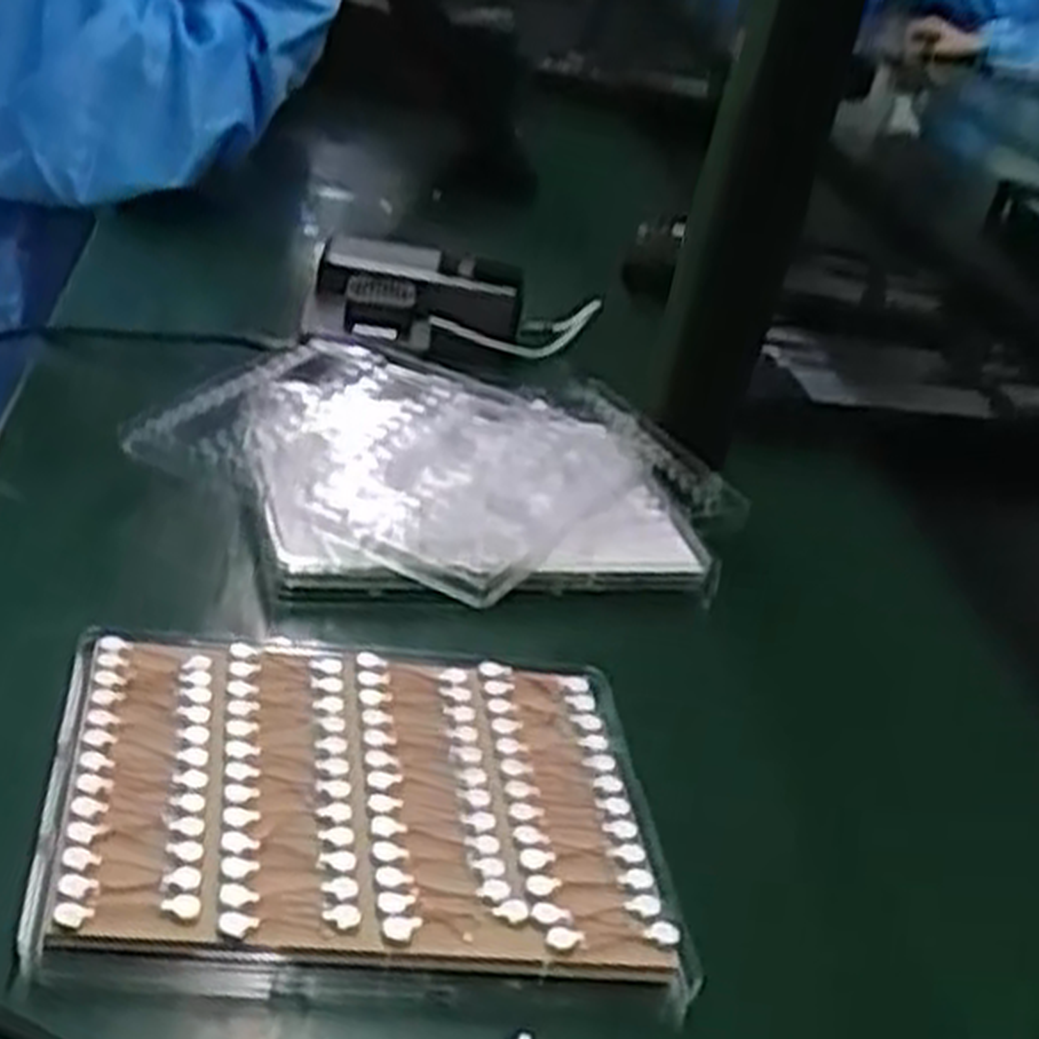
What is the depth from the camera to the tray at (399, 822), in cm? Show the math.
Edges: (22, 905), (683, 923)
True size across the line of sight ≈ 23.7 cm
Size in the image = √((683 − 22)² + (923 − 905)²) = 661 px
Focal length ≈ 1370 px
Depth = focal length × true size / size in the image = 1370 × 23.7 / 661 = 49.1 cm
